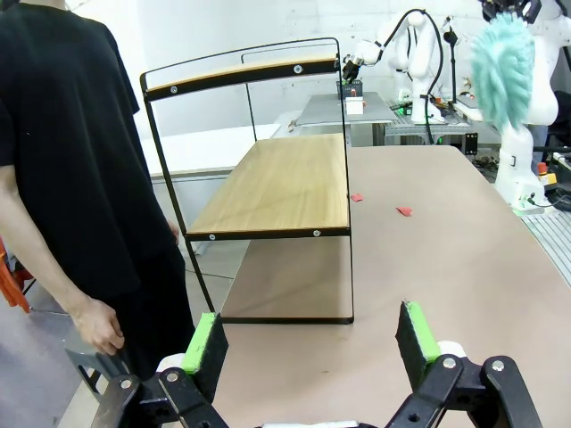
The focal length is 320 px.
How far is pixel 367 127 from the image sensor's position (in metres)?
2.803

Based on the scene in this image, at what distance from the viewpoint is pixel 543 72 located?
662 millimetres

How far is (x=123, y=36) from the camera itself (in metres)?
1.541

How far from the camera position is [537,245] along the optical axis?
504mm

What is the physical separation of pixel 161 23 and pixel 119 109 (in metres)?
1.610

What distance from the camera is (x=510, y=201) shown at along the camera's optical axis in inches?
33.90

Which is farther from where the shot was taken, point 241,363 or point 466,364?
point 241,363

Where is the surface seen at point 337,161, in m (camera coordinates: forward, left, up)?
(0.536, -0.085, 0.096)

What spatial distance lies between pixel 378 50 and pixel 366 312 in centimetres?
175.2

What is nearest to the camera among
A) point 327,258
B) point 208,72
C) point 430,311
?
point 208,72

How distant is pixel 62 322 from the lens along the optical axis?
5.401 ft

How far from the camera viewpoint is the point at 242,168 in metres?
0.558

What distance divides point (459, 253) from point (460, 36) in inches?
133.86

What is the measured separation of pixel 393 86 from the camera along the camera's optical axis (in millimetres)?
3073

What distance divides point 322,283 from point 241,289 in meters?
0.135

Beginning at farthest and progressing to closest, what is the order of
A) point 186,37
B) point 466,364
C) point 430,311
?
point 186,37 > point 430,311 > point 466,364

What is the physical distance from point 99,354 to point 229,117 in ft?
7.556

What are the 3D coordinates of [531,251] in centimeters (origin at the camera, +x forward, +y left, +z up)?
(49.2, -46.5, -6.3)

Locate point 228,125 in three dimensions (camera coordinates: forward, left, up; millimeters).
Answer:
(2738, 517, 826)

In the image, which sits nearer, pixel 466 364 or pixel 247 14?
pixel 466 364

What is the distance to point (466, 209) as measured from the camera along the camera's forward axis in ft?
2.146

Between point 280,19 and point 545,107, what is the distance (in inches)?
120.29

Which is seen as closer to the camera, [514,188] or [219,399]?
[219,399]
